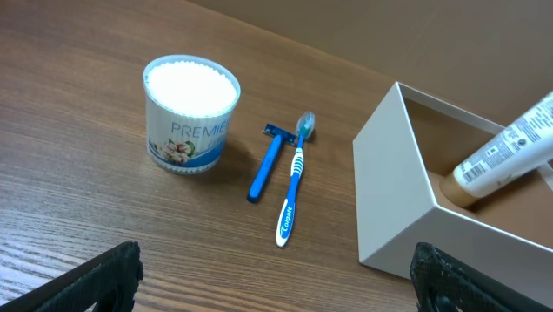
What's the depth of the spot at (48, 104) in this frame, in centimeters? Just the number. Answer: 27.6
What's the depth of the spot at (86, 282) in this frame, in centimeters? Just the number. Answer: 6.9
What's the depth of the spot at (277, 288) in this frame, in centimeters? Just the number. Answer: 22.9
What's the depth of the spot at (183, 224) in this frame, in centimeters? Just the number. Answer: 23.9
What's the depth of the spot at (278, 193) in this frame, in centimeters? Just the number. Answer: 29.5
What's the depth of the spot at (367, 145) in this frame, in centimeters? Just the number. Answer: 34.7
